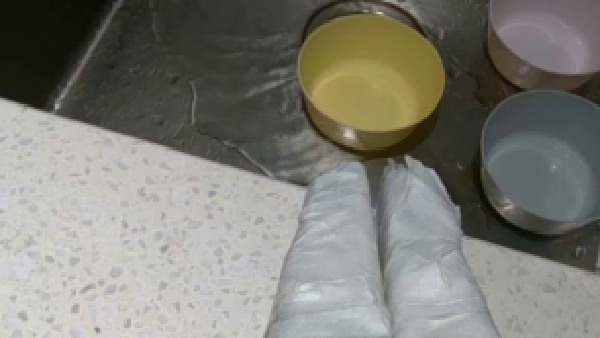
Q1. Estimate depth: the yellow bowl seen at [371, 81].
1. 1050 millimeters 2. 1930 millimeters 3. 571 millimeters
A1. 3. 571 millimeters

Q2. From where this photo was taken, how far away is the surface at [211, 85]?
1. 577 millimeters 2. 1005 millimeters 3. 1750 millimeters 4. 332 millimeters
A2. 1. 577 millimeters

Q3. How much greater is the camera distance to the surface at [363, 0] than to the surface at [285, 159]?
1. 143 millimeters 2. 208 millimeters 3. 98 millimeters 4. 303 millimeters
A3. 3. 98 millimeters

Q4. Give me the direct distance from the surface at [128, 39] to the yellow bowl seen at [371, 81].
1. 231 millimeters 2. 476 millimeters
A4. 1. 231 millimeters

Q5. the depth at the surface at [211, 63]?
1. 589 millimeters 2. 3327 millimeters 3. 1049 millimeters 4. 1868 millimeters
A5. 1. 589 millimeters

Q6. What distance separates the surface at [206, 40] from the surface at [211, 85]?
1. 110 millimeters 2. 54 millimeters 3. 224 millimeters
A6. 2. 54 millimeters

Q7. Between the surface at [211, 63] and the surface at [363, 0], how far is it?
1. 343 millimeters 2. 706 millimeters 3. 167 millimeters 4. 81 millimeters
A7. 3. 167 millimeters

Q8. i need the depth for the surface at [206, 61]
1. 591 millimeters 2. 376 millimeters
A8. 1. 591 millimeters

